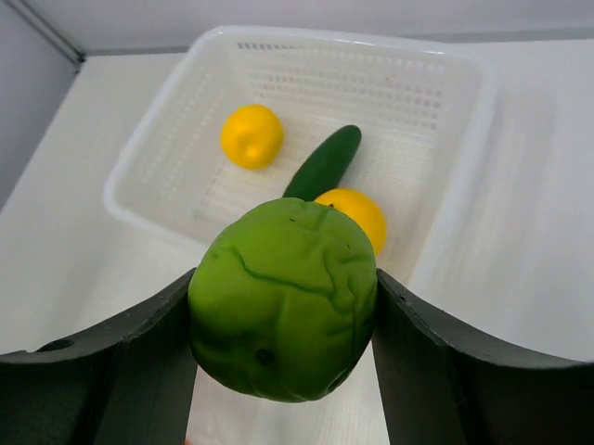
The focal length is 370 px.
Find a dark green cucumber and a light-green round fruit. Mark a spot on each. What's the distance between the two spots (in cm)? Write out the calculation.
Dark green cucumber: pixel (323, 162), depth ≈ 37.6 cm
Light-green round fruit: pixel (278, 278), depth ≈ 10.1 cm
Difference in the image plane ≈ 8.6 cm
Depth difference = 37.6 - 10.1 = 27.5 cm
Straight-line distance = sqrt(difference in the image plane^2 + depth difference^2) = sqrt(8.6^2 + 27.5^2) = 28.8 cm
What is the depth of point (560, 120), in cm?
37.5
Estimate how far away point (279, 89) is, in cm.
46.7
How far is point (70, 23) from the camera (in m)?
0.673
